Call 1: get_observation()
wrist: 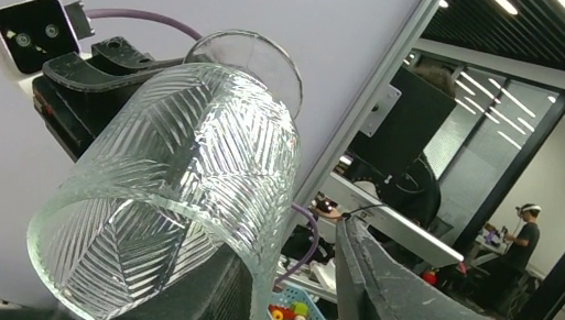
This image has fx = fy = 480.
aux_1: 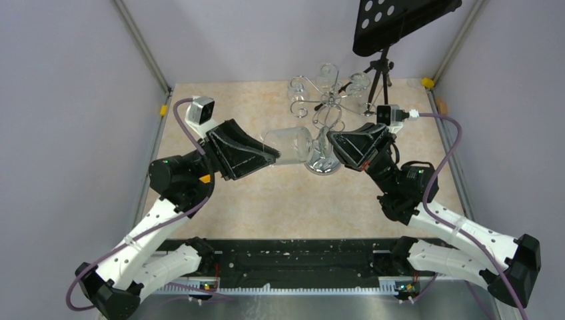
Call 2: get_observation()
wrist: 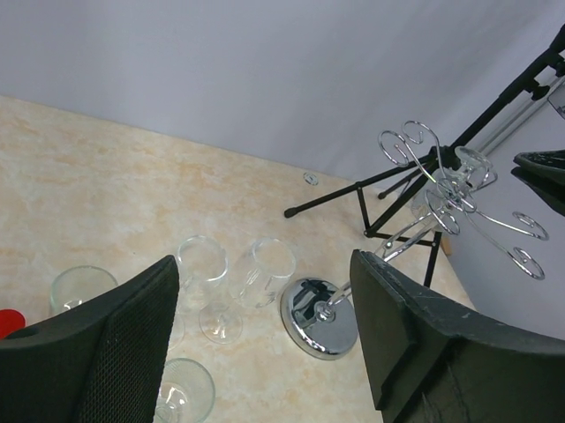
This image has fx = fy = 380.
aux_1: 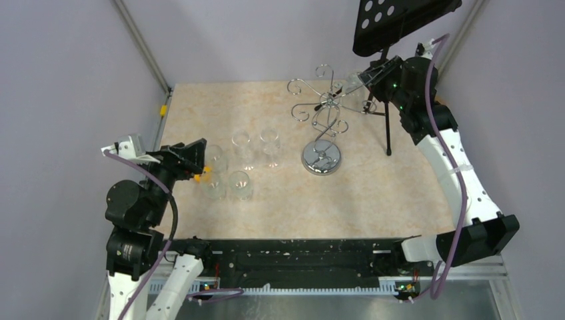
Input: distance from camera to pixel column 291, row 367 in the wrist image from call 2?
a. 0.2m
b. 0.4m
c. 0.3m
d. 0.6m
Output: d
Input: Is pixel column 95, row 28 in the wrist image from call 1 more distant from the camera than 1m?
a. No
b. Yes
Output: a
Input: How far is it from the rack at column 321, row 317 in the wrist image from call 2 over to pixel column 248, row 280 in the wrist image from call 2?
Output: 0.2m
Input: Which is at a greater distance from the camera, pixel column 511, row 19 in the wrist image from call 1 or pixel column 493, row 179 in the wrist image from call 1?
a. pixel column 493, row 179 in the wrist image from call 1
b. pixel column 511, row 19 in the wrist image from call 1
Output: a
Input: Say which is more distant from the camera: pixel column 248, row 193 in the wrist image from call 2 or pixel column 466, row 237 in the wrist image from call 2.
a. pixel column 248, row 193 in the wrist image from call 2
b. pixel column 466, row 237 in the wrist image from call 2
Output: b
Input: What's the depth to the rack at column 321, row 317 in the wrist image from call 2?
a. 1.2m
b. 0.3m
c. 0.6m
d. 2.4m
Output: c
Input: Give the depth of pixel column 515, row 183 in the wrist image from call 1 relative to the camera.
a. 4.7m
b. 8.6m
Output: a
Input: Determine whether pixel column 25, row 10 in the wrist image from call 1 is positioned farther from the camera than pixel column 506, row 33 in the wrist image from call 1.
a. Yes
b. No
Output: b
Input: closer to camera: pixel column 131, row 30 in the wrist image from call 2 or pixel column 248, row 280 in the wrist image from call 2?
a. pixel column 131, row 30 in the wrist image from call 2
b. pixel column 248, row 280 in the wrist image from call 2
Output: b
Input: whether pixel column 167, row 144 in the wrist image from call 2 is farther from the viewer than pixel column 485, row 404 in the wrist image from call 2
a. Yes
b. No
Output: a
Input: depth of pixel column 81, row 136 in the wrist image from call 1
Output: 0.3m
